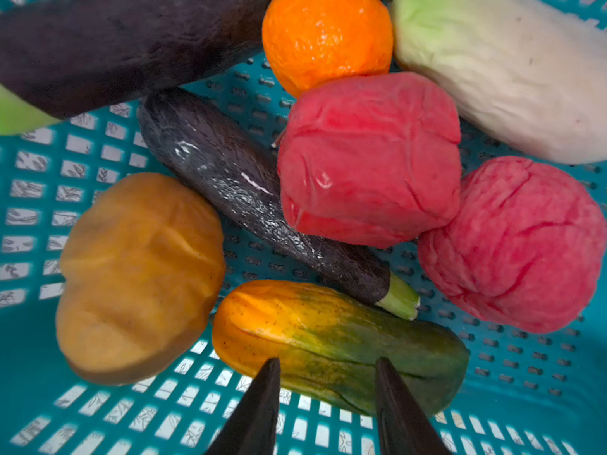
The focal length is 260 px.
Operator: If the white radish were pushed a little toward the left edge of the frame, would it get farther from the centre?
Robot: no
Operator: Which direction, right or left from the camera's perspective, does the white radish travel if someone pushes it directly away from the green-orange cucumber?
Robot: right
